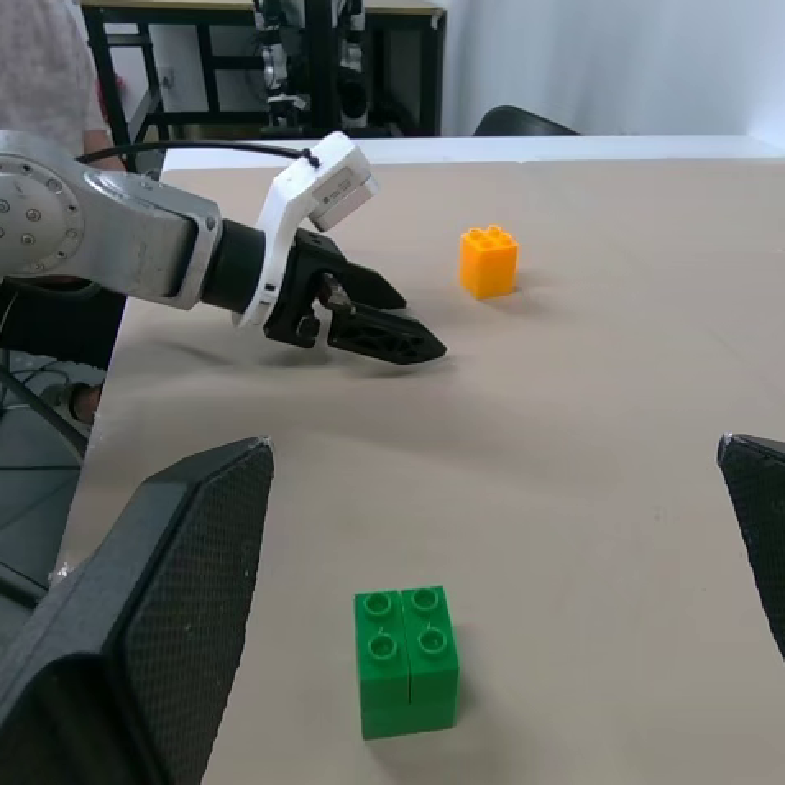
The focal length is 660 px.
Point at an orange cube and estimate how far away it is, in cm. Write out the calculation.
Location: (490, 261)
Opposite edges: (489, 225), (489, 298)
Span in the image = 298 - 225 = 73 px
Physical span: about 5.1 cm
Depth = focal length * physical span / span in the image = 660 * 5.1 / 73 = 46.1 cm
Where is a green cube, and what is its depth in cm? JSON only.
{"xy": [406, 659], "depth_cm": 19.4}
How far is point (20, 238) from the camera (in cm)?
28.7
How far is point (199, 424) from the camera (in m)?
0.34
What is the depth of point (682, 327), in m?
0.45
